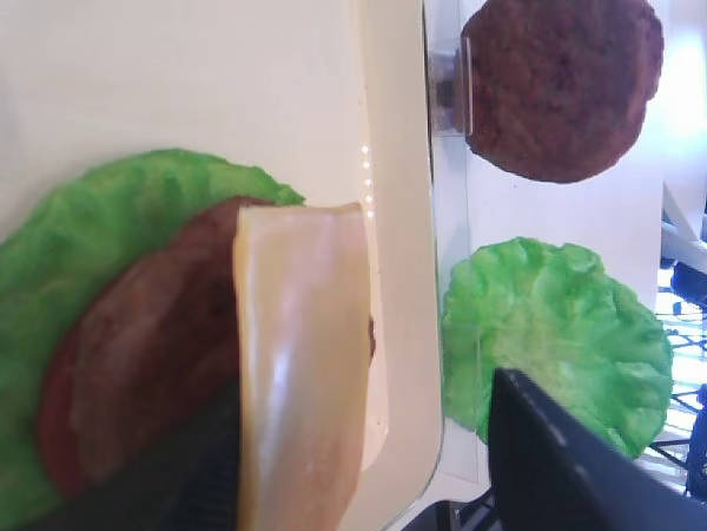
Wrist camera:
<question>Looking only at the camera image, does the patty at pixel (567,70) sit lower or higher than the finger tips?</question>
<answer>The patty at pixel (567,70) is higher in the camera image.</answer>
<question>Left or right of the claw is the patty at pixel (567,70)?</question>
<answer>right</answer>
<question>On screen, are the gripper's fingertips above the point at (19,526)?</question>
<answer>Yes.</answer>
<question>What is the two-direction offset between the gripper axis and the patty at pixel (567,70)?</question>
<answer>It's 0.078 m to the right and 0.055 m up in the gripper's frame.</answer>
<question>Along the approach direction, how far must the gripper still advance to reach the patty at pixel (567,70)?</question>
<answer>Around 0.148 m to go.</answer>
